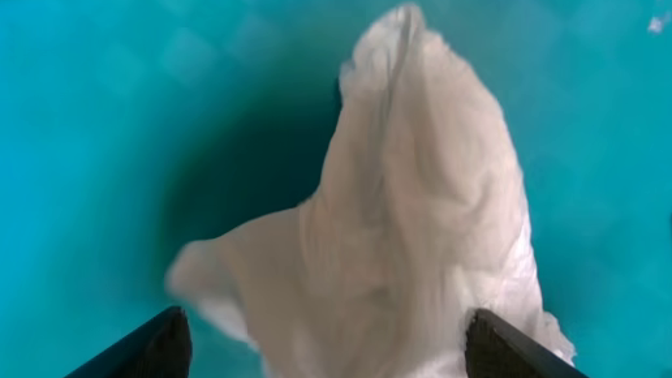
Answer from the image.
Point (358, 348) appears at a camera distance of 9.4 cm.
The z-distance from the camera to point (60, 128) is 10.6 cm.
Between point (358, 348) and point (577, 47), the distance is 8.5 cm.
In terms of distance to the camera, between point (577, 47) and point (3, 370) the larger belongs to point (3, 370).
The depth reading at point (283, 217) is 10.1 cm.
